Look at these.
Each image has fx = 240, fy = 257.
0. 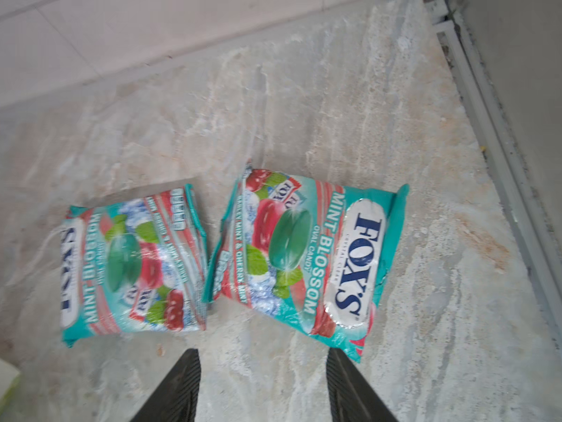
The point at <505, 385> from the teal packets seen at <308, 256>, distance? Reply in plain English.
Best guess: 18.4 cm.
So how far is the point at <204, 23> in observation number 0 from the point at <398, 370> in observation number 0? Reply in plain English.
The distance is about 40.7 cm.
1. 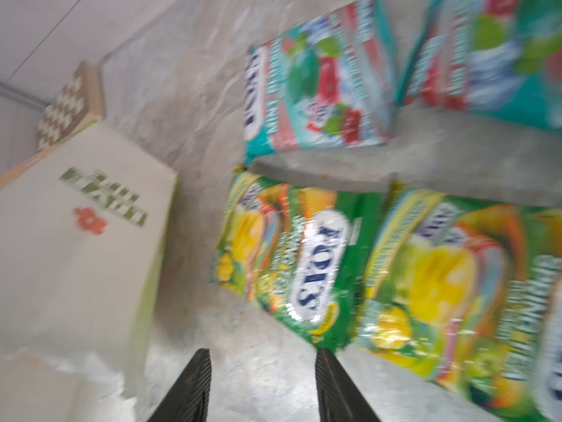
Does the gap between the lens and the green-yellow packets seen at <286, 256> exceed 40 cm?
no
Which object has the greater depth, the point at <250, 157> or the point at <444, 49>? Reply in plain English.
The point at <250, 157>, it's more distant.
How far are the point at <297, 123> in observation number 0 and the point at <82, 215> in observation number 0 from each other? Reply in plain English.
Estimated: 24.2 cm.
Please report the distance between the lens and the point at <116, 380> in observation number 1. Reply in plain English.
The camera is 13.5 cm from the point at <116, 380> in observation number 1.
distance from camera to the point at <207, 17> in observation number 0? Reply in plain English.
Around 29.5 cm.
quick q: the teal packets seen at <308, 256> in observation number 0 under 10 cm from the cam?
no
